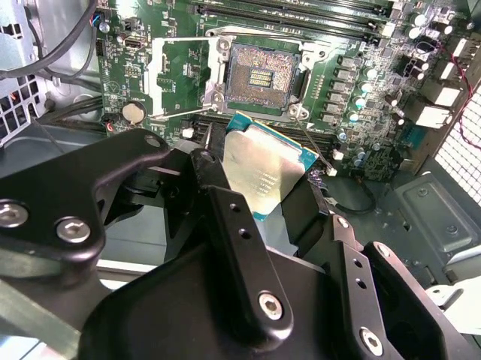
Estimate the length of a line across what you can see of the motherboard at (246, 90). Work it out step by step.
Real size ≈ 30.9 cm
Endpoints: (102, 90), (462, 90)
Size in the image = 462 - 102 = 360 px
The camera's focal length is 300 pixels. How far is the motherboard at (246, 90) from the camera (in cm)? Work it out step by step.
Distance from the camera = focal length × real size / size in the image = 300 × 30.9 / 360 = 25.8 cm
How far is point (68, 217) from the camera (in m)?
0.064
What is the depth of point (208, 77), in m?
0.264
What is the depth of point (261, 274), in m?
0.069
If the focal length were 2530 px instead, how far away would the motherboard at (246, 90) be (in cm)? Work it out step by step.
Distance from the camera = focal length × real size / size in the image = 2530 × 30.9 / 360 = 217.2 cm
